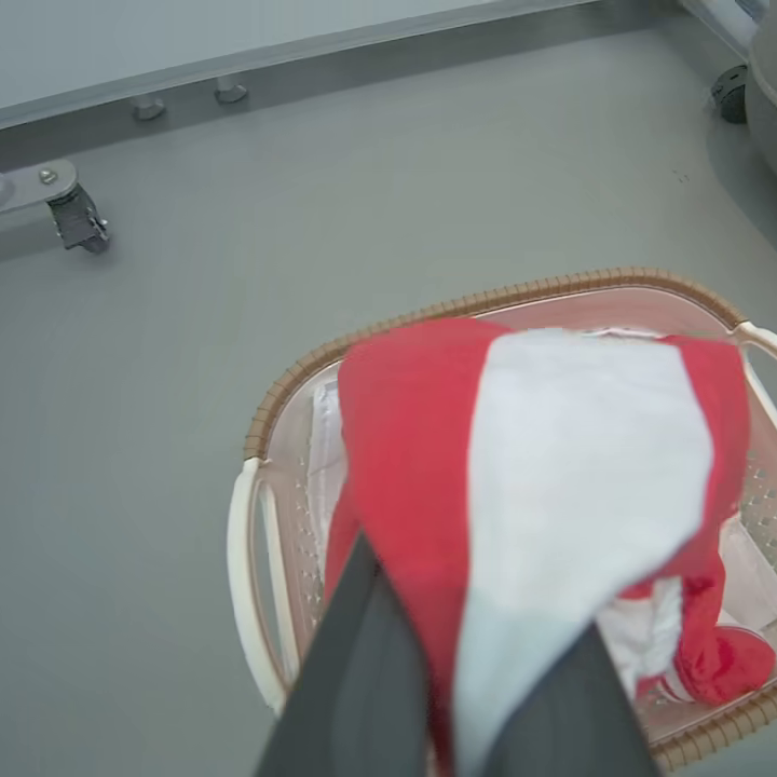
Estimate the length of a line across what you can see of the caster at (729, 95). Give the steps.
Physical size ≈ 6.0 cm
Edges: (729, 69), (729, 122)
Size in pixels = 122 − 69 = 53 px
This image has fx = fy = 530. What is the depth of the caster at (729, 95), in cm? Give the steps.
Distance from the camera = focal length × physical size / size in pixels = 530 × 6.0 / 53 = 60.0 cm
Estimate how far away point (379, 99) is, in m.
0.621
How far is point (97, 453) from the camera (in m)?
0.425
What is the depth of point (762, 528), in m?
0.312
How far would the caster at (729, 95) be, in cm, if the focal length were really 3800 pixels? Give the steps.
Distance from the camera = focal length × physical size / size in pixels = 3800 × 6.0 / 53 = 430.2 cm
